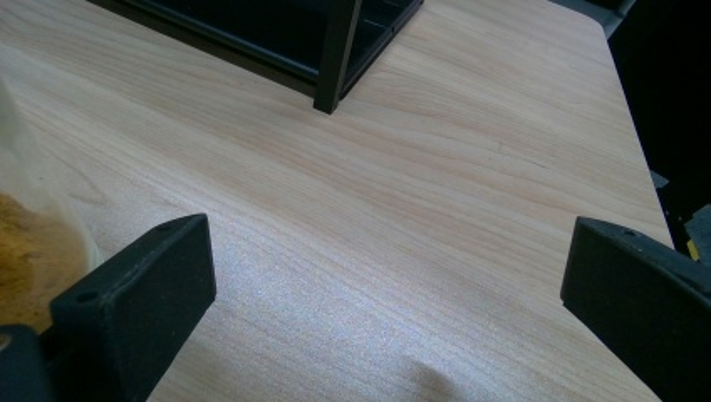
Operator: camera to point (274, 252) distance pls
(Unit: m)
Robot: 0.159 metres.
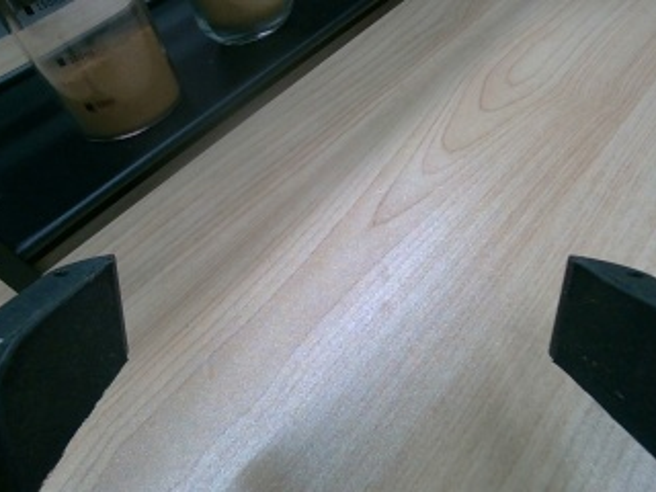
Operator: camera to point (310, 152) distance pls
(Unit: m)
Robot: 0.167 metres.
